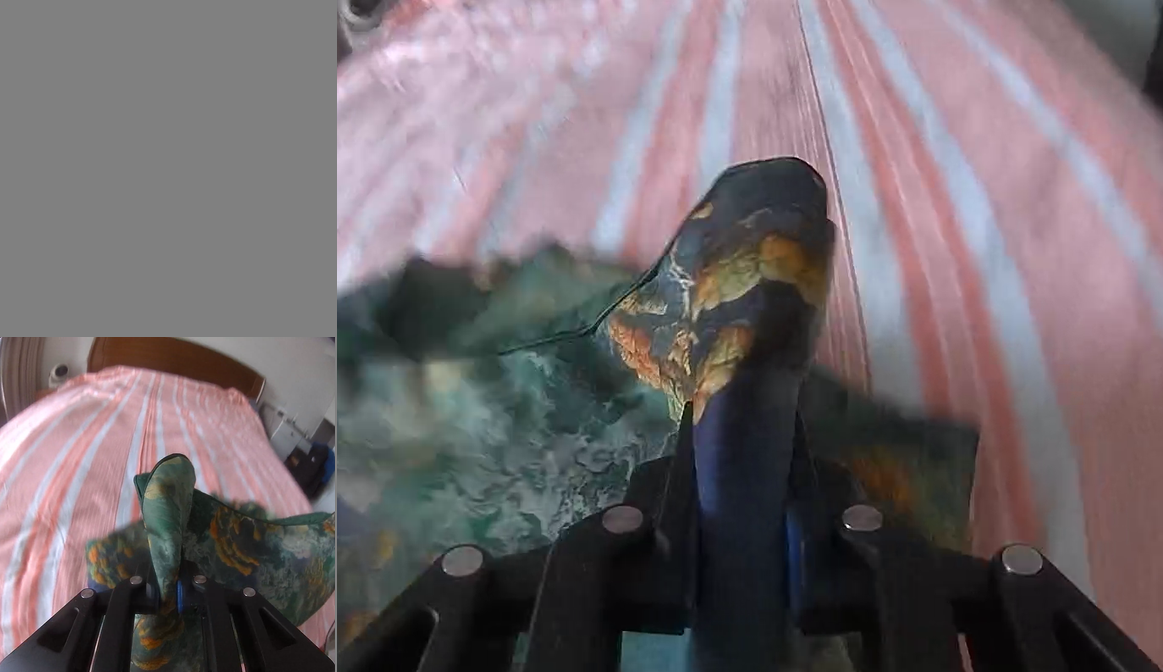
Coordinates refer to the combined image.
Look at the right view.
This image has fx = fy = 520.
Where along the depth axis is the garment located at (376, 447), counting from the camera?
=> Around 25.4cm.
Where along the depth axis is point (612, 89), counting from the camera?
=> Around 54.2cm.
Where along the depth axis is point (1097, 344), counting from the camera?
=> Around 26.0cm.
